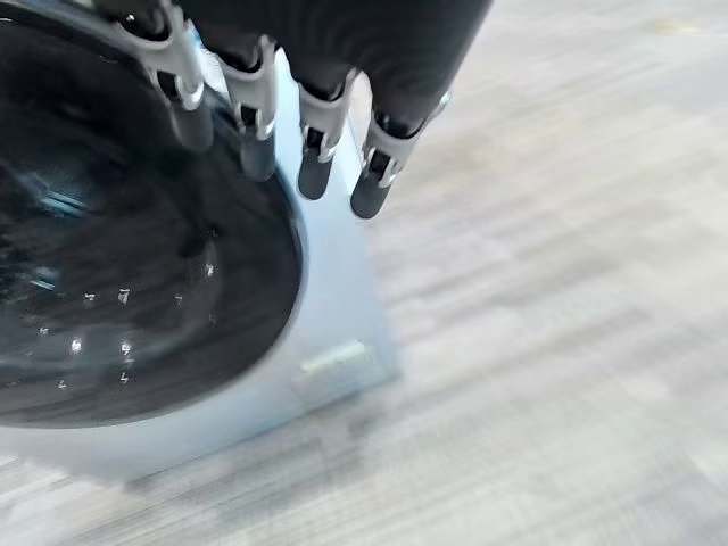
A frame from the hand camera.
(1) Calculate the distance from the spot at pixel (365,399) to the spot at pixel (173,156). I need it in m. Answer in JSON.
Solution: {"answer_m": 0.461}
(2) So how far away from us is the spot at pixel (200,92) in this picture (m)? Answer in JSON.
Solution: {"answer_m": 0.114}
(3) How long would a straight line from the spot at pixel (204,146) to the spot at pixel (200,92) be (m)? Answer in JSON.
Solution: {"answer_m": 0.028}
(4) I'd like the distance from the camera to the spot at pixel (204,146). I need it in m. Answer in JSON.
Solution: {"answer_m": 0.140}
